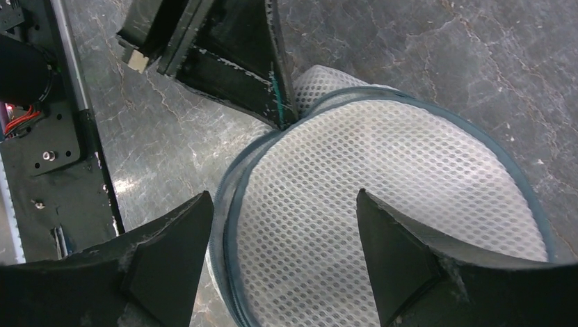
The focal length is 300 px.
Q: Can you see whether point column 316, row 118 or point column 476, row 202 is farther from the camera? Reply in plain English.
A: It's point column 316, row 118.
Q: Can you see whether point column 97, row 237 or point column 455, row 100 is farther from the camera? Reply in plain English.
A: It's point column 97, row 237.
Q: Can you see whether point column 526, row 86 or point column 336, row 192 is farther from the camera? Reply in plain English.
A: It's point column 526, row 86.
